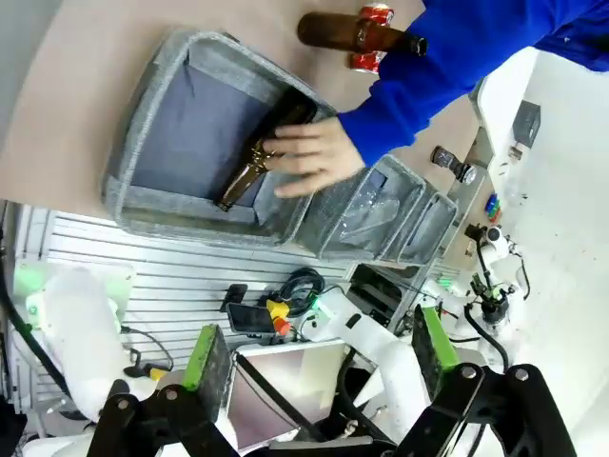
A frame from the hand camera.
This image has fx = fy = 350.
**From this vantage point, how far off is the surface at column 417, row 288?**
202.5cm.

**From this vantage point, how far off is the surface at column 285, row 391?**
108.9cm.

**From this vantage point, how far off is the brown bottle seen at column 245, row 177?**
45.9cm.

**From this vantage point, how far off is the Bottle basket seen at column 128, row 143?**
30.3cm.

